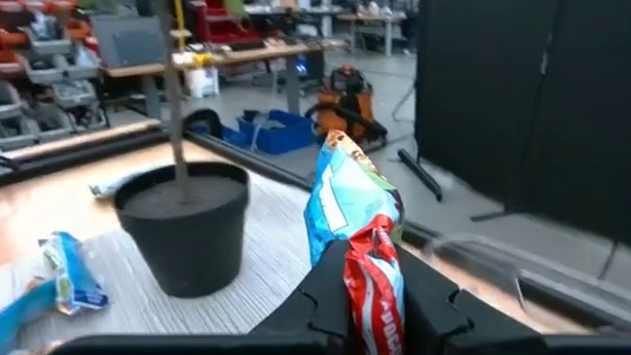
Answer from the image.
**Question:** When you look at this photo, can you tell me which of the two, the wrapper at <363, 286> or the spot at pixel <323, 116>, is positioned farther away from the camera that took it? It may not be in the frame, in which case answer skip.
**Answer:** the spot at pixel <323, 116>

